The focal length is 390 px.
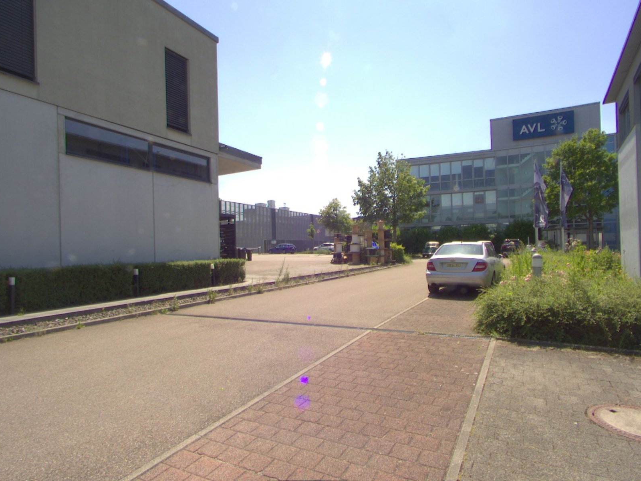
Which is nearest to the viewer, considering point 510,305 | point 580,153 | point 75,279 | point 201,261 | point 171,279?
point 510,305

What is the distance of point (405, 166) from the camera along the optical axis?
4126cm

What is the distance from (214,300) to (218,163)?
252 inches

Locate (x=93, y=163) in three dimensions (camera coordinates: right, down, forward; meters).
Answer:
(-6.28, -2.04, 10.75)

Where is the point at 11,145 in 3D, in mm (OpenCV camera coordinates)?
(-7175, -2112, 8966)

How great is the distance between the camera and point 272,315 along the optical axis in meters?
8.36

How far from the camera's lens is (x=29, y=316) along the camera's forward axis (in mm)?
7293

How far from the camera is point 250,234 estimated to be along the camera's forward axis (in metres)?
74.6

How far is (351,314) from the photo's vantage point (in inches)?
324

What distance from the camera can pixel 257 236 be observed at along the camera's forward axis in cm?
7656

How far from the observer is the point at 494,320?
613 centimetres

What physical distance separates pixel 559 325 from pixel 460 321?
5.97ft

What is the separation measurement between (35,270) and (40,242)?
1.60 meters

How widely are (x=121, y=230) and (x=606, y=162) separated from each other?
37.4m

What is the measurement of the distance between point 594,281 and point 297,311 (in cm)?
579

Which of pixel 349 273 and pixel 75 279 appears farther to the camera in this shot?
pixel 349 273

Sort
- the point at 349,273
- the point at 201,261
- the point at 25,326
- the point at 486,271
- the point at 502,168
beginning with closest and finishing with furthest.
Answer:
the point at 25,326 < the point at 486,271 < the point at 201,261 < the point at 349,273 < the point at 502,168

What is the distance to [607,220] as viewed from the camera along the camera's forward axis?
1595 inches

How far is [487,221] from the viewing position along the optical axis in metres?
45.0

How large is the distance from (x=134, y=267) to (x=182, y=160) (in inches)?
250

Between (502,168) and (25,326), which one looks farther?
(502,168)

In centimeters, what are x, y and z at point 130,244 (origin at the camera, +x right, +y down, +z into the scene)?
(-571, 11, 1165)

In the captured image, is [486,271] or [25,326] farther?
[486,271]
